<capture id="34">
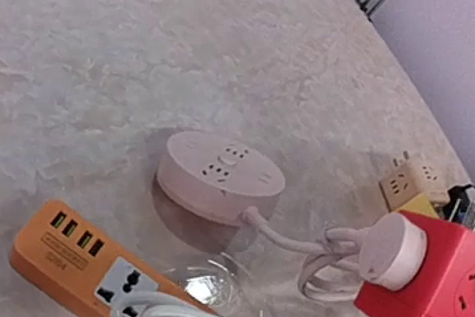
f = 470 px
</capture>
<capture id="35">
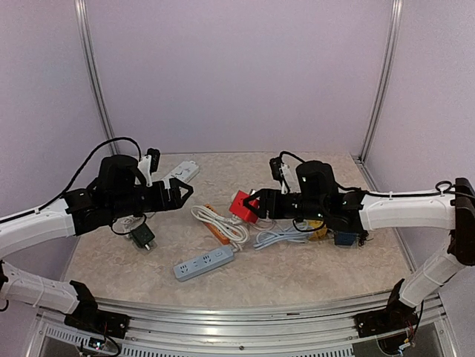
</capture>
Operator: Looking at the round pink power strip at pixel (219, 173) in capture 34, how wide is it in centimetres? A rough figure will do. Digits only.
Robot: 10
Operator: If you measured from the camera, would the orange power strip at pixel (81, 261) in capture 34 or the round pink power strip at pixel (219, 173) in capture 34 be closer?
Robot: orange power strip
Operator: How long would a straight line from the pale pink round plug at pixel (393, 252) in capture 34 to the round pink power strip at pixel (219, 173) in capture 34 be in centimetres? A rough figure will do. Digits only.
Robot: 19
